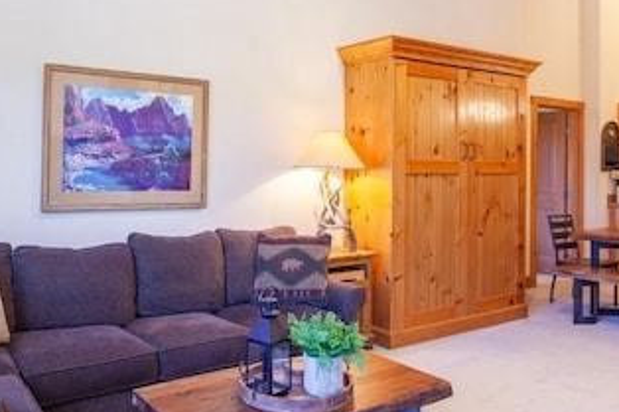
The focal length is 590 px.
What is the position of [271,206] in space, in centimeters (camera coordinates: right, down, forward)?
(-30, -1, 449)

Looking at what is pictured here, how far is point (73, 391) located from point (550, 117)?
262 inches

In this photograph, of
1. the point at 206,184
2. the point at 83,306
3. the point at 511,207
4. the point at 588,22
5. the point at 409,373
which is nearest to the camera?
the point at 409,373

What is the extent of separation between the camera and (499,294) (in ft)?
17.6

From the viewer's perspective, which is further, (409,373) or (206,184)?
(206,184)

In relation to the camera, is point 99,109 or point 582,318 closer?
point 99,109

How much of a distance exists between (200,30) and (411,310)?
8.57 feet

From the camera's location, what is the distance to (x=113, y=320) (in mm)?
3255

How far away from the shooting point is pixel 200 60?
4.02 meters

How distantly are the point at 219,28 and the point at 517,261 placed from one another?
11.0 feet

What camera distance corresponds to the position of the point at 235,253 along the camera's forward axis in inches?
152

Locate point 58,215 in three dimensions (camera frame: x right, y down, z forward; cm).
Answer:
(-155, 6, 351)

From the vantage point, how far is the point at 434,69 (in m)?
4.63

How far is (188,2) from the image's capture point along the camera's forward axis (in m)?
3.93

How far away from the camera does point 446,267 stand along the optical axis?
4.89 m

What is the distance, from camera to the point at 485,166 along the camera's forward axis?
515cm

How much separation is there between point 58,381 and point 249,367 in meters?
0.87

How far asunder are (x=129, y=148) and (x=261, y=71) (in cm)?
121

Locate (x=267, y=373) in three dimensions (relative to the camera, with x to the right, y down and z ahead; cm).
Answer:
(-17, 64, 233)

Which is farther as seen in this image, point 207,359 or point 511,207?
point 511,207

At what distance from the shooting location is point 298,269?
3613 millimetres

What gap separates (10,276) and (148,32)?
1771 millimetres

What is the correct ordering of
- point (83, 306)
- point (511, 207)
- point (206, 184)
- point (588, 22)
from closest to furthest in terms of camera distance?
point (83, 306), point (206, 184), point (511, 207), point (588, 22)
